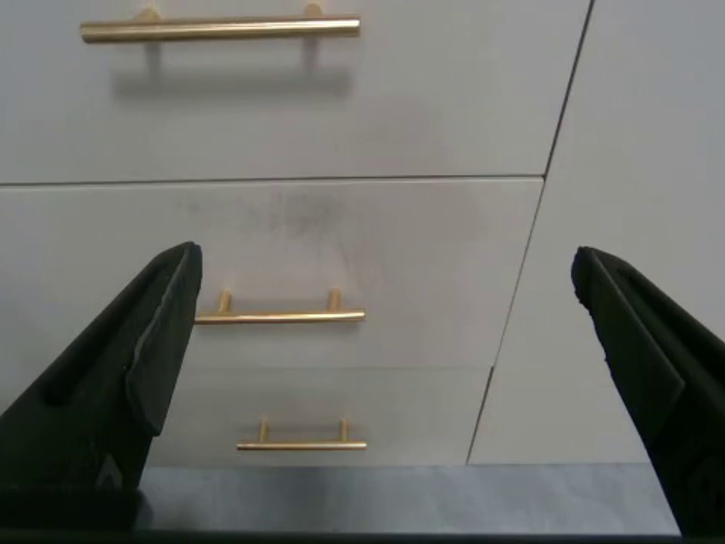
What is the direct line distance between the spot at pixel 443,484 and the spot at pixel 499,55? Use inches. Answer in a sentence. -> It's about 24.3 inches.
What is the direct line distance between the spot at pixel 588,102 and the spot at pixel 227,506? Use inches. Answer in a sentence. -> It's about 27.2 inches.
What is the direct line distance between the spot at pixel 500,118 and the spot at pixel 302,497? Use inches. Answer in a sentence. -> It's about 24.1 inches.
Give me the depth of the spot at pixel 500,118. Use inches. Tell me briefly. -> 12.3 inches from the camera.
